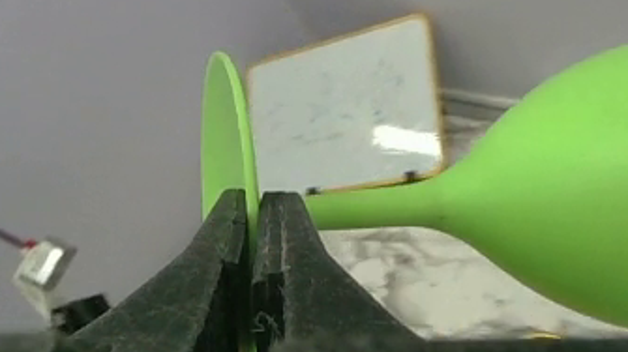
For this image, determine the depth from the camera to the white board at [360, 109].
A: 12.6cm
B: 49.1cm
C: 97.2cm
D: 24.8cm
C
